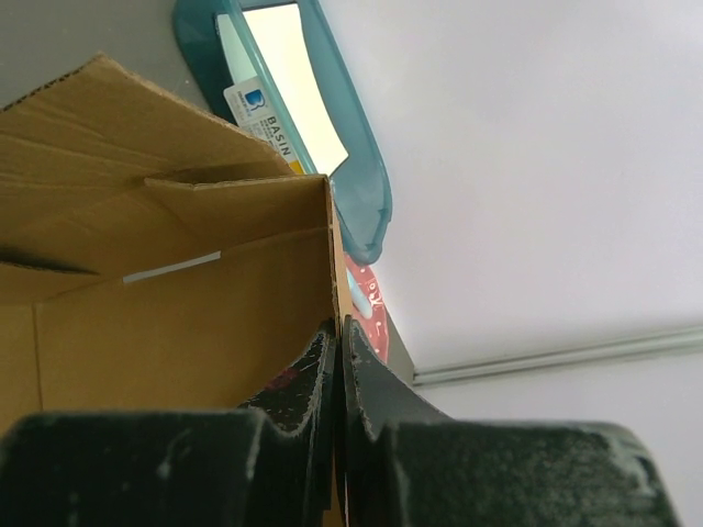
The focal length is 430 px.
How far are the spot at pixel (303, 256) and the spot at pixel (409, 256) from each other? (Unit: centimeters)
55.2 cm.
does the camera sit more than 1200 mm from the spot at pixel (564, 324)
No.
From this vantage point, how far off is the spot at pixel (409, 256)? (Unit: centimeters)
73.7 cm.
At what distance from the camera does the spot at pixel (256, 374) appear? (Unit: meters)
0.197 m.
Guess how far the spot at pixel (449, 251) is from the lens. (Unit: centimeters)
71.6 cm.
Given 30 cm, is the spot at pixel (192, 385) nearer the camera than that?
Yes.
